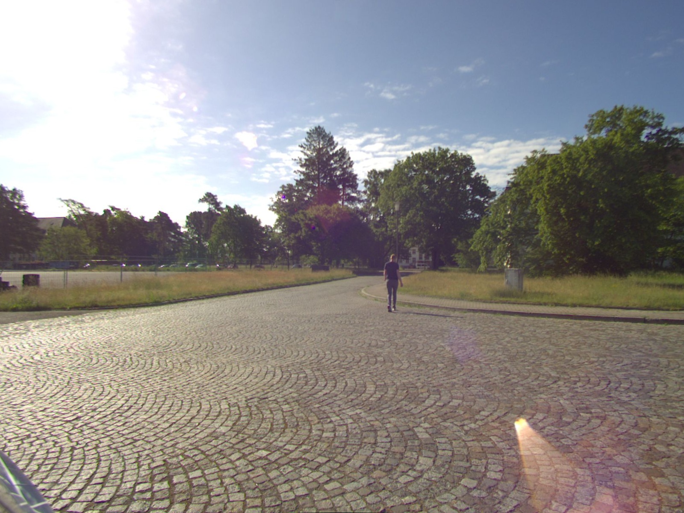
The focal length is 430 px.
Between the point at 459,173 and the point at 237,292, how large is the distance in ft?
141

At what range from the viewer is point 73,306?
15.7 m

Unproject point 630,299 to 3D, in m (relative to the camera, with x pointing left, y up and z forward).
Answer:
(-9.41, -1.35, 13.91)

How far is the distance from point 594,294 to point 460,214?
47.2m

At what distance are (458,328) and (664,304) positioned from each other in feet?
24.8

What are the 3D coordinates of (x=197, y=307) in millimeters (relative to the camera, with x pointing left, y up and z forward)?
(5829, -1981, 17176)

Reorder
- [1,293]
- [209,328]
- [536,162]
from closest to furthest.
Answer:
1. [209,328]
2. [1,293]
3. [536,162]

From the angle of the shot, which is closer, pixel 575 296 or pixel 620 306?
pixel 620 306

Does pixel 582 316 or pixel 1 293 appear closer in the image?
pixel 582 316

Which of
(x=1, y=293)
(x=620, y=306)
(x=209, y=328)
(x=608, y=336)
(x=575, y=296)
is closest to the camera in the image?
(x=608, y=336)

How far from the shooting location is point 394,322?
11474 millimetres

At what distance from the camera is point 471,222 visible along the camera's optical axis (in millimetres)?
57289

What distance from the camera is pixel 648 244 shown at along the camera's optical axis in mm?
27190

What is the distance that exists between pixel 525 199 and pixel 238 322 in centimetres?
2851

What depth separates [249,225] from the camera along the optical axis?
239ft

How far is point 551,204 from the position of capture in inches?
1141

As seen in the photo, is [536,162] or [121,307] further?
[536,162]

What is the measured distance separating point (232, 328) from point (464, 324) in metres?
5.94

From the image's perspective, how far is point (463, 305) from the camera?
53.2 ft

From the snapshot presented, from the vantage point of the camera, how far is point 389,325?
10.8 m

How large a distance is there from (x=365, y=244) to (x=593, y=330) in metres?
62.7

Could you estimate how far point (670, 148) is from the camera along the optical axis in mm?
30341

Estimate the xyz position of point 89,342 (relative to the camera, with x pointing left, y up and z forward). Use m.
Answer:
(5.07, -1.68, 8.56)
